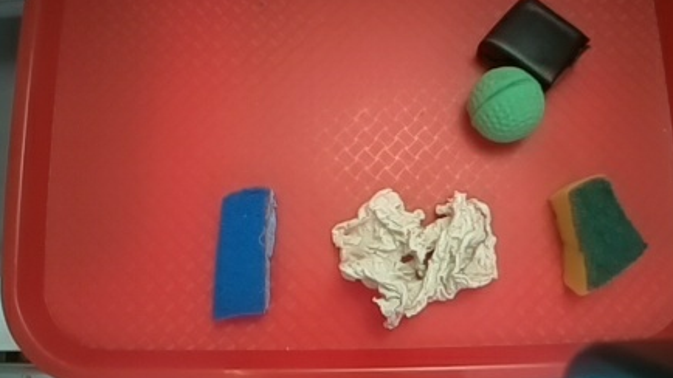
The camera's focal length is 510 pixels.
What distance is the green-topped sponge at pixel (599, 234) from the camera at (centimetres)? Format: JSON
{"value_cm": 27.0}

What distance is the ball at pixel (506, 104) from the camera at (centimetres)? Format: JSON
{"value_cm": 27.1}

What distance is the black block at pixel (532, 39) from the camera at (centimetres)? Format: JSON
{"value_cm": 28.8}

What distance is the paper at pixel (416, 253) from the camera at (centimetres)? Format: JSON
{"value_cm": 27.5}

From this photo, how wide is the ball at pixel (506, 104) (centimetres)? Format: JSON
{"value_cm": 4.1}

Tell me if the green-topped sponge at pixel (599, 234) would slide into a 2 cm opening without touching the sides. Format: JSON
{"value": false}

